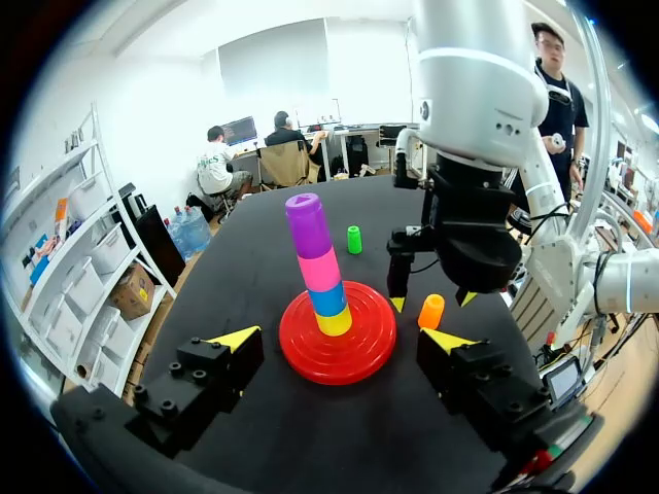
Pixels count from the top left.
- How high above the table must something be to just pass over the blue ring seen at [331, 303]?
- 105mm
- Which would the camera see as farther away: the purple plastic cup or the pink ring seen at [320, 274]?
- the pink ring
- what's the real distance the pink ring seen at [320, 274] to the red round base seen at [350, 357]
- 120mm
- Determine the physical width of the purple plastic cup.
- 31mm
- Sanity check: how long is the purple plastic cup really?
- 59mm
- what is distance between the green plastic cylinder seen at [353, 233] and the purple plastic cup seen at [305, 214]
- 246mm
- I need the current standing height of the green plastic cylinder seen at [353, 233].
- 51mm
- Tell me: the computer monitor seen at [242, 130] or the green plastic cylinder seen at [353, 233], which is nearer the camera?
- the green plastic cylinder
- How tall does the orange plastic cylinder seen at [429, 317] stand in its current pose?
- 54mm
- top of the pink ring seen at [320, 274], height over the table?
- 152mm
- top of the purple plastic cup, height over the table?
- 208mm
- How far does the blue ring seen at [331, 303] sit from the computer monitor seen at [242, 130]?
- 3377mm
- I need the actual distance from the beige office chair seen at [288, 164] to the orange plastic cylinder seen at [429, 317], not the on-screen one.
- 1989mm
